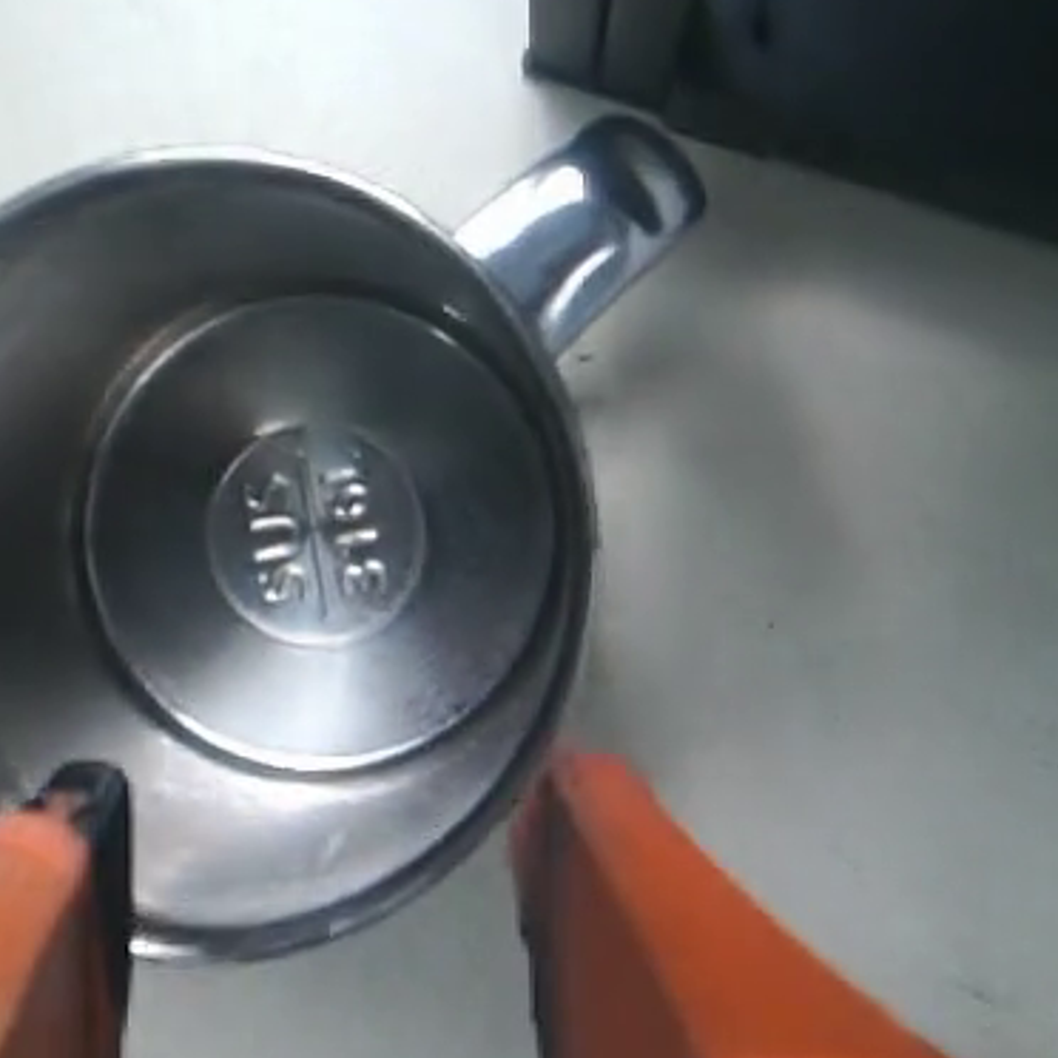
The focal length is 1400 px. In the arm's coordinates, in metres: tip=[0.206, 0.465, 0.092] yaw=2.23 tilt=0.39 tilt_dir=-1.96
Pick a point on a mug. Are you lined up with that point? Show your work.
Mug: pixel (331, 632)
Where the gripper would land: (428, 734)
Offset right in the image ~ -0.013 m
Offset up in the image ~ 0.013 m
Image right, in the arm's axes = (cos(yaw), sin(yaw)) = (cos(2.23), sin(2.23)) = (-0.612, 0.790)
Image up, in the arm's axes = (-sin(yaw), cos(yaw)) = (-0.790, -0.612)
Move = offset right * image right + offset up * image up = -0.013 * (-0.612, 0.790) + 0.013 * (-0.790, -0.612) = (-0.002, -0.018) m
Goal = tip + move = (0.206, 0.465) + (-0.002, -0.018) = (0.204, 0.447) m
Length of the move = sqrt((-0.002)**2 + (-0.018)**2) = 0.018 m
Lined up (within 0.02 m)? 0.018 < 0.02, so yes
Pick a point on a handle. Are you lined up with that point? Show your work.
Handle: pixel (595, 209)
Where the gripper would land: (428, 734)
Offset right in the image ~ 0.019 m
Offset up in the image ~ 0.067 m
Image right, in the arm's axes = (cos(yaw), sin(yaw)) = (cos(2.23), sin(2.23)) = (-0.612, 0.790)
Image up, in the arm's axes = (-sin(yaw), cos(yaw)) = (-0.790, -0.612)
Move = offset right * image right + offset up * image up = 0.019 * (-0.612, 0.790) + 0.067 * (-0.790, -0.612) = (-0.065, -0.026) m
Goal = tip + move = (0.206, 0.465) + (-0.065, -0.026) = (0.141, 0.439) m
Length of the move = sqrt((-0.065)**2 + (-0.026)**2) = 0.070 m
Lined up (within 0.02 m)? 0.070 >= 0.02, so no
